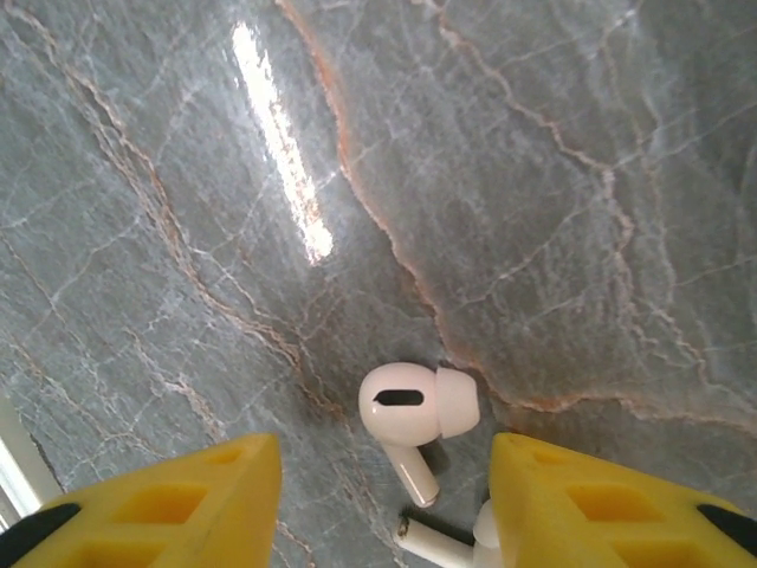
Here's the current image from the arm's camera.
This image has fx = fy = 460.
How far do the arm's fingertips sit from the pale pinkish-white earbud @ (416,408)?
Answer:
1.3 cm
